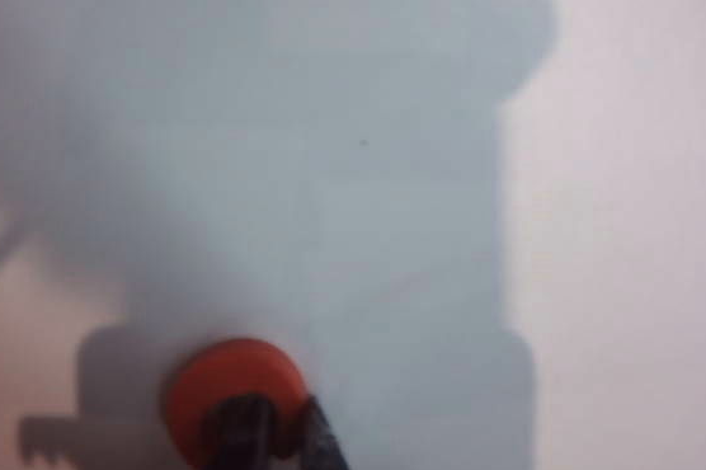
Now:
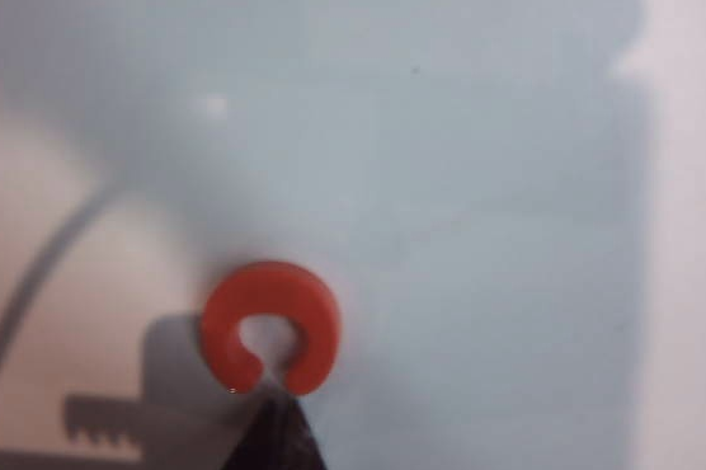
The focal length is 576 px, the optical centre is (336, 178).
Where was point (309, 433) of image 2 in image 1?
on the gripper
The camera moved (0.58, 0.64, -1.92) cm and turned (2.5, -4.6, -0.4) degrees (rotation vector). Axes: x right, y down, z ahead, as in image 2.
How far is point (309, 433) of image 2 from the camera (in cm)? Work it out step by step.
In image 1: it moves with the camera, so can't triangulate
Depth by eye ≈ 8.4 cm
